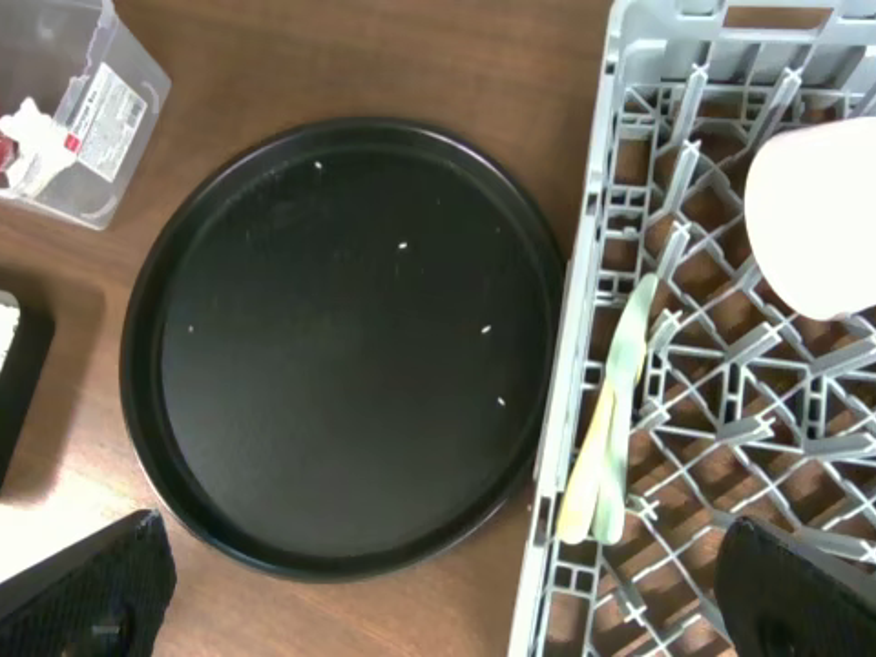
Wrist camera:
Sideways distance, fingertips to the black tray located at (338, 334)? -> left: 8.7 centimeters
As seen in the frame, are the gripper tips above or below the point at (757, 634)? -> above
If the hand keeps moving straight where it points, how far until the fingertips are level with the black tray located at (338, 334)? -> 35.2 centimeters
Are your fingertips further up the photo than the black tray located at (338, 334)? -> no
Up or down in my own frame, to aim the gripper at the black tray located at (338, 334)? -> down
